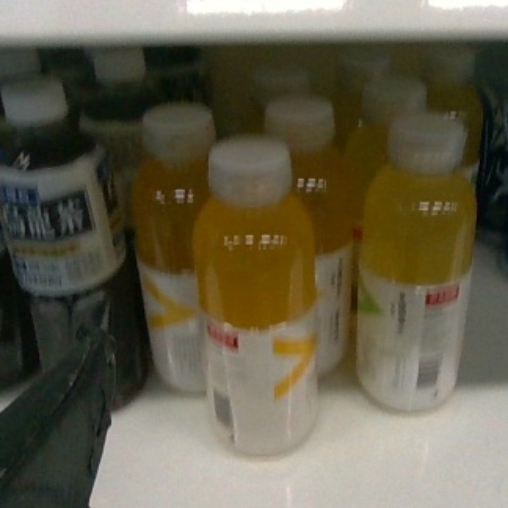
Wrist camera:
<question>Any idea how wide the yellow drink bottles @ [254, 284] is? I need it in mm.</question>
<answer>60 mm</answer>
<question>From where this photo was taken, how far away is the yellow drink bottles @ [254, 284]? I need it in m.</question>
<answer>0.305 m</answer>
